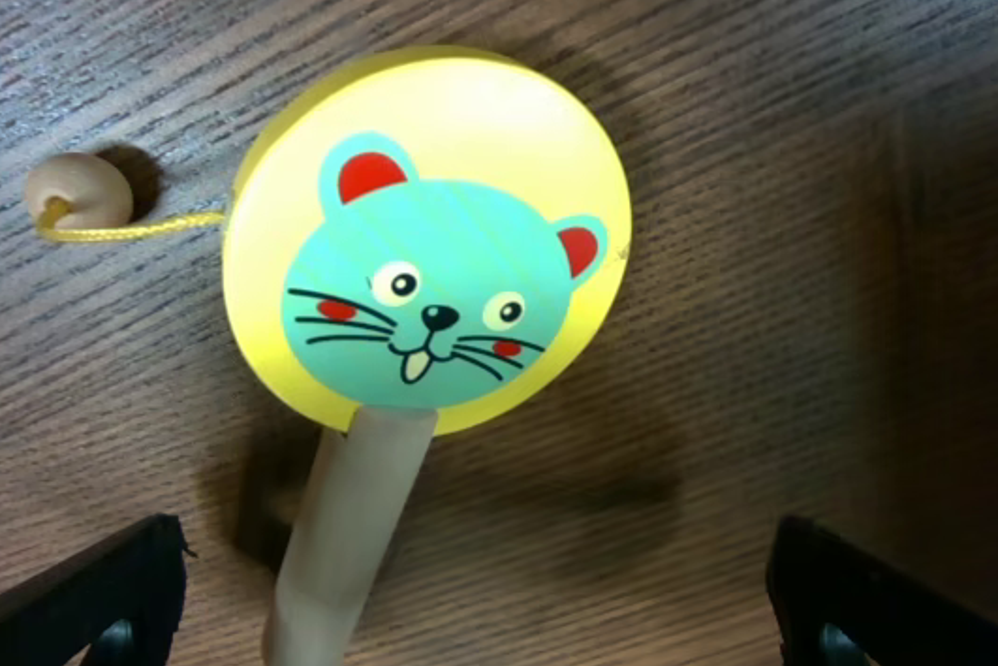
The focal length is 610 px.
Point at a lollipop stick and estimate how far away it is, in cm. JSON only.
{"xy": [369, 461], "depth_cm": 8.4}
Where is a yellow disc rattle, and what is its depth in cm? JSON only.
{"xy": [427, 228], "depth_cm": 6.9}
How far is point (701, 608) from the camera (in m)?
0.120
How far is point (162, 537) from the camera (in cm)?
8.9
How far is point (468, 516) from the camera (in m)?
0.109
